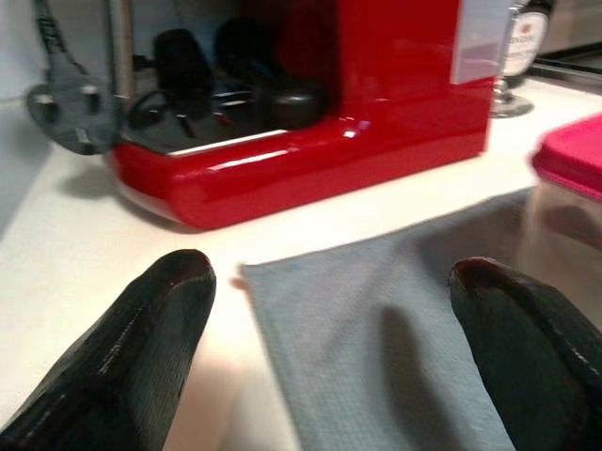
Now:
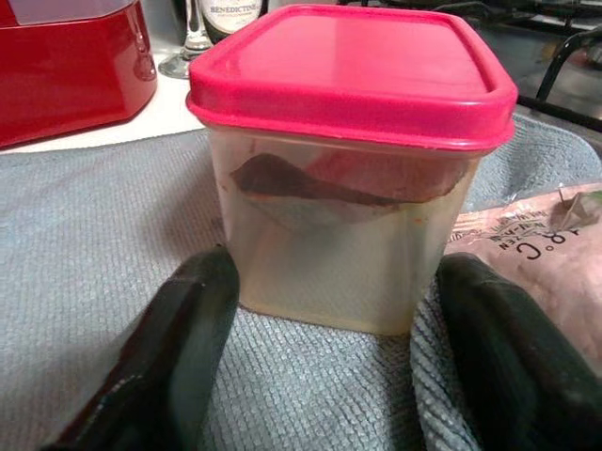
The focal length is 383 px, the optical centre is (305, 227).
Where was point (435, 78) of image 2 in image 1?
out of view
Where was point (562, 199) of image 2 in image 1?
out of view
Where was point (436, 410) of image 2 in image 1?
out of view
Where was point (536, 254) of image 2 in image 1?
out of view
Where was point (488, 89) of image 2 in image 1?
out of view
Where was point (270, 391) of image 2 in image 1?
out of view
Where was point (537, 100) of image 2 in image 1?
out of view
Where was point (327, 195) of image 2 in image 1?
out of view
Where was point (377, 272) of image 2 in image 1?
out of view
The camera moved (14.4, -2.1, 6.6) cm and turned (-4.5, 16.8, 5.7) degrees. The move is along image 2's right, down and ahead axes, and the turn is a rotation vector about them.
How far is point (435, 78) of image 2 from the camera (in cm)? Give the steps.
Same point in image 1: out of view, so can't triangulate
Estimated depth ≈ 7.1 cm
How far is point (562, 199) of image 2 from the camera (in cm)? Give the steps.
Same point in image 1: out of view, so can't triangulate
Estimated depth ≈ 11.8 cm
